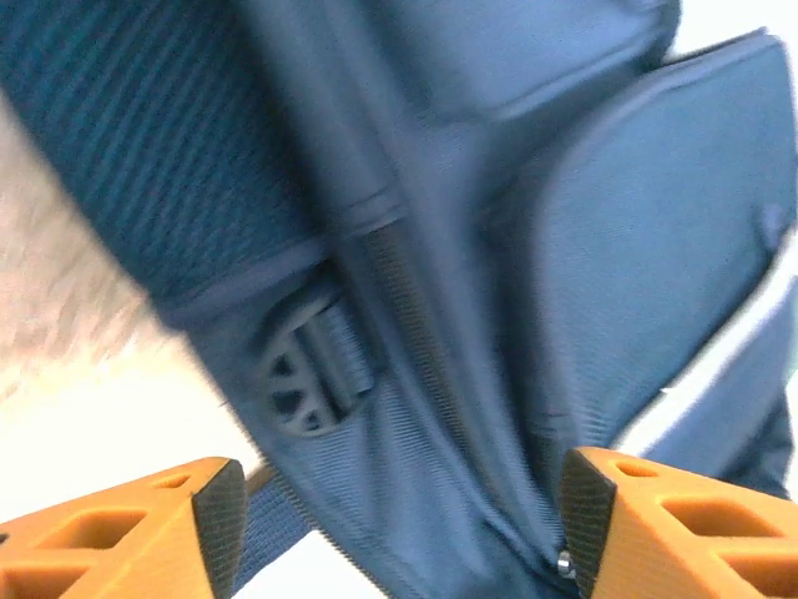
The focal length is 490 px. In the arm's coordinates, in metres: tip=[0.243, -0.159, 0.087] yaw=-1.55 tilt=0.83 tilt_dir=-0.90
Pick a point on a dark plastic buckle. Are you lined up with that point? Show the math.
Dark plastic buckle: pixel (299, 374)
Going straight down, the gripper lands at: (309, 436)
Gap right in the image: about -0.004 m
Gap up in the image: about 0.015 m
Image right, in the arm's axes = (cos(yaw), sin(yaw)) = (cos(-1.55), sin(-1.55)) = (0.021, -1.000)
Image up, in the arm's axes = (-sin(yaw), cos(yaw)) = (1.000, 0.021)
Move = gap right * image right + gap up * image up = -0.004 * (0.021, -1.000) + 0.015 * (1.000, 0.021) = (0.015, 0.004) m
Goal = tip + move = (0.243, -0.159) + (0.015, 0.004) = (0.258, -0.155) m
Distance to move = sqrt(0.015^2 + 0.004^2) = 0.016 m
Lined up (within 0.02 m)? 0.016 < 0.02, so yes
